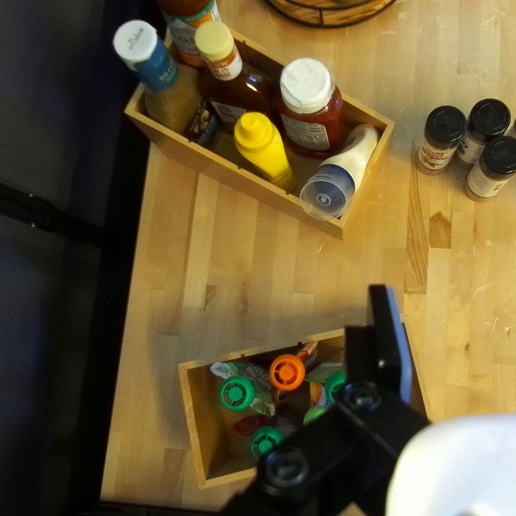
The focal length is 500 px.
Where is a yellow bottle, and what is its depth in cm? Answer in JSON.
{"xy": [259, 144], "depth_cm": 52.3}
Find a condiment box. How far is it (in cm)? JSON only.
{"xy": [218, 162], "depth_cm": 57.2}
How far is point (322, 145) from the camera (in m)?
0.604
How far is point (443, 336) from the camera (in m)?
0.622
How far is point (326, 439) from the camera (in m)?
0.103
